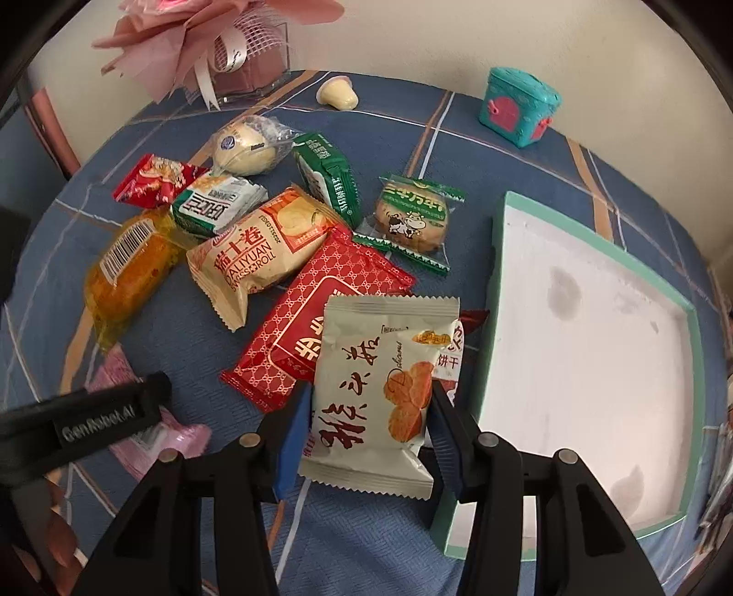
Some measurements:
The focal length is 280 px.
[INFO] Euclidean the surface at (x=176, y=132)–the surface at (x=233, y=278): 34.6 cm
[INFO] Euclidean the surface at (x=303, y=185)–the surface at (x=580, y=334): 25.2 cm
[INFO] Euclidean the surface at (x=247, y=397)–the surface at (x=555, y=260): 24.5 cm
[INFO] the surface at (x=176, y=132) depth from viewpoint: 27.5 cm
[INFO] camera depth of the surface at (x=343, y=272): 16.5 cm
[INFO] depth of the surface at (x=555, y=260): 19.1 cm
[INFO] farther from lens, the surface at (x=303, y=185) or the surface at (x=580, y=334): The surface at (x=303, y=185)
[INFO] measured depth of the surface at (x=247, y=397): 14.2 cm
